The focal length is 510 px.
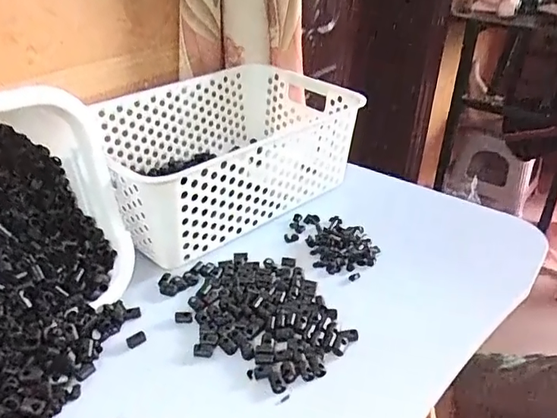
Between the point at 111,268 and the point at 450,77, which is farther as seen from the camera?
the point at 450,77

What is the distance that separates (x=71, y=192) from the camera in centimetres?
45.5

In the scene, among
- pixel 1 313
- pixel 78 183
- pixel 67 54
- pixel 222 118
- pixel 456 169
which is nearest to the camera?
pixel 1 313

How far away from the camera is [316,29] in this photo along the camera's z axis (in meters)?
1.233

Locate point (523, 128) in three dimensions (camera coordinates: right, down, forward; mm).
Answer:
(760, -251, 1582)

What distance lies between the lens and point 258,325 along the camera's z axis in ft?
1.426

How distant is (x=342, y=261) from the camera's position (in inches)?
20.29

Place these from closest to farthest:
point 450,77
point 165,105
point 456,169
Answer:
point 165,105, point 450,77, point 456,169

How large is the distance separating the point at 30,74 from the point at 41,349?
0.299 metres

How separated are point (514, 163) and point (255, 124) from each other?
1.222m

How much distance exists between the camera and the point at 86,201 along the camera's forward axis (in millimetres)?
449

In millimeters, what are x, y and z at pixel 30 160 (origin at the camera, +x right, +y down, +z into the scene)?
(-214, -42, 439)

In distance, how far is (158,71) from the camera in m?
0.668

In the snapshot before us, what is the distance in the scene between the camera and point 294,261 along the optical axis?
51.3 centimetres

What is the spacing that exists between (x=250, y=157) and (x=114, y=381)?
0.749ft

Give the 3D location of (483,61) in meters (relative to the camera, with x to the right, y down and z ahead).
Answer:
(0.654, -0.472, 1.630)

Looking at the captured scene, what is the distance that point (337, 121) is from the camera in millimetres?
601

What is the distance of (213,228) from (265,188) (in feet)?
0.229

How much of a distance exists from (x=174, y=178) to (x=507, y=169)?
1.515 m

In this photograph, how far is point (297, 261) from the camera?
0.515 m

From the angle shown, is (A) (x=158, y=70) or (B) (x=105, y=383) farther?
(A) (x=158, y=70)

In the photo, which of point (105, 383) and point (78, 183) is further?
point (78, 183)

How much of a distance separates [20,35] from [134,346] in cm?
33.2
